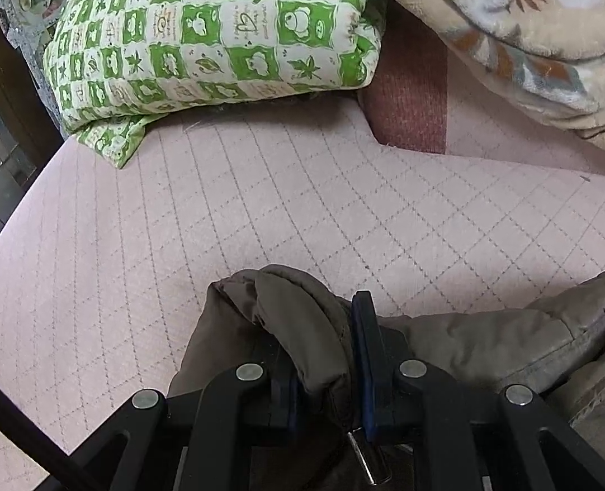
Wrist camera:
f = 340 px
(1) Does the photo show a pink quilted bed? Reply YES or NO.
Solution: YES.
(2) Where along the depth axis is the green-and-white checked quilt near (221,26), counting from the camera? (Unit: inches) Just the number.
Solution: 9.3
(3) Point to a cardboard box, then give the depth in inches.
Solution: Cardboard box not visible.
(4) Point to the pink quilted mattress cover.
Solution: (221,199)
